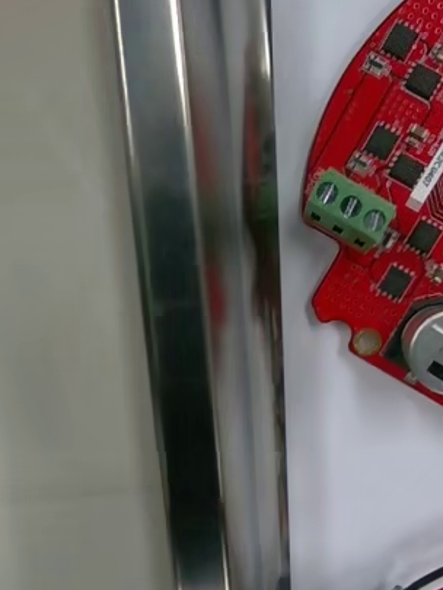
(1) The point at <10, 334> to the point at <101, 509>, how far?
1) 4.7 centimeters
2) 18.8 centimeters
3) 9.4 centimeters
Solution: 1) 4.7 centimeters
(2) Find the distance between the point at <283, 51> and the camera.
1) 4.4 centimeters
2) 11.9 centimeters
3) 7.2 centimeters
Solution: 2) 11.9 centimeters
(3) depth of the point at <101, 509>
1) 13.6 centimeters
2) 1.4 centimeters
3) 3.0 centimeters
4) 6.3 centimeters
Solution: 1) 13.6 centimeters
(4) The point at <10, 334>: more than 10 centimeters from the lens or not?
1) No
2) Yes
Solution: 2) Yes
